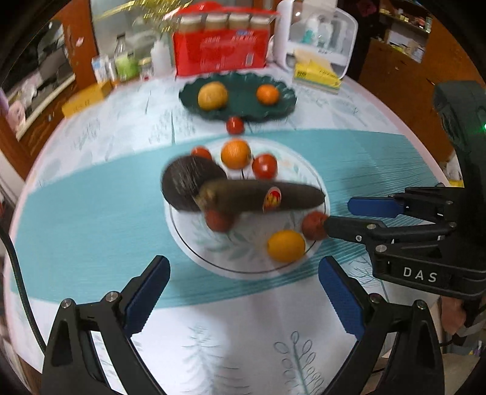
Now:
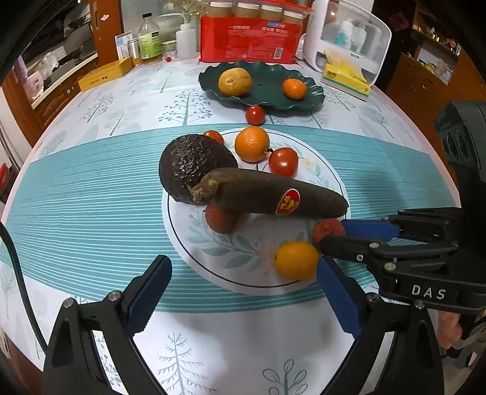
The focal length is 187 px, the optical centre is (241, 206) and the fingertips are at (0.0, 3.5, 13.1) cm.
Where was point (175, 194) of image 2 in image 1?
[178, 206]
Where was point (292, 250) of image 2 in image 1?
[281, 238]
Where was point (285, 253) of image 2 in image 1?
[276, 241]
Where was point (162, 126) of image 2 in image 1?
[152, 146]
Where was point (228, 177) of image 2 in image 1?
[221, 186]
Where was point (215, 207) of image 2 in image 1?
[213, 212]
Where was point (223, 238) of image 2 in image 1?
[223, 236]
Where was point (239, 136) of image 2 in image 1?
[223, 149]
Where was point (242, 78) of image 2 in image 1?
[219, 93]
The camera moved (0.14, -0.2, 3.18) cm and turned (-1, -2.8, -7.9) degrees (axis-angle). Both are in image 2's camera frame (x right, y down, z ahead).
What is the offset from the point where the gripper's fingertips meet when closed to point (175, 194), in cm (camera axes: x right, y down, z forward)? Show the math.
In image 1: (178, 206)
Lens distortion: small
With the camera's turn undone = (178, 206) rotated by (1, 2.8, 7.9) degrees = (189, 195)
Shift in x = 189 - 175 = 14 px
Pixels from centre = 189 - 241 = -52 px
Depth = (focal length * move right - pixels from centre * move ahead) / shift = (187 * 0.14 - (-52) * 3.18) / 14 = (26.18 - (-165.36)) / 14 = 191.54 / 14 = 13.7 cm
Right of the camera ~ -5.0 cm
Down from the camera ~ -0.8 cm
Offset = (right, down, depth) - fingertips = (-5.0, -0.8, 13.7) - (0.0, 3.5, 13.1) = (-5.0, -4.3, 0.6) cm
Would the fingertips close on that exact spot? no
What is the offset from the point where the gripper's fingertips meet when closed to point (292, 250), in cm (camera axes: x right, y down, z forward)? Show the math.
In image 1: (281, 238)
Lens distortion: small
With the camera's turn undone = (281, 238) rotated by (1, 2.8, 7.9) degrees = (286, 241)
Shift in y = 241 - 250 = -9 px, too small to triangulate
Estimated depth ~ 13.3 cm
Right of the camera ~ 3.8 cm
Down from the camera ~ 3.3 cm
Offset = (right, down, depth) - fingertips = (3.8, 3.3, 13.3) - (0.0, 3.5, 13.1) = (3.8, -0.2, 0.2) cm
Would the fingertips close on that exact spot? maybe
